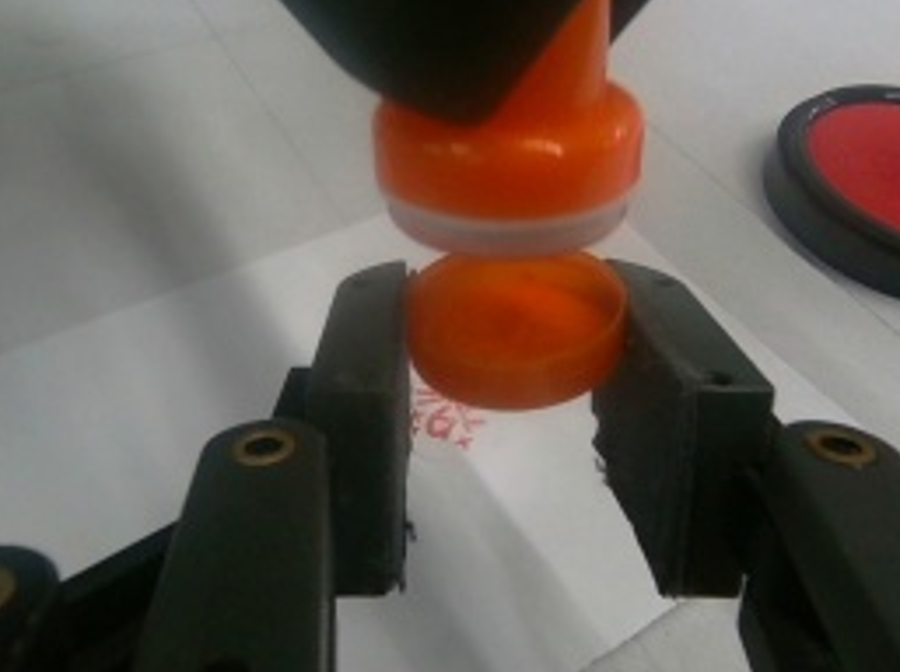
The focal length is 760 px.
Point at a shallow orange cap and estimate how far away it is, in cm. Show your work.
Location: (513, 320)
Edge pixels: (411, 334), (621, 328)
Size in pixels = sqrt((621 - 411)^2 + (334 - 328)^2) = 210 px
Real size ≈ 2.2 cm
Distance from the camera = focal length * real size / size in pixels = 760 * 2.2 / 210 = 8.0 cm
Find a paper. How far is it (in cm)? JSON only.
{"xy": [96, 411], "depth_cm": 14.5}
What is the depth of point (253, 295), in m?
0.165
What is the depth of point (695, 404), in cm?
6.7
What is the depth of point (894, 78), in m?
0.232
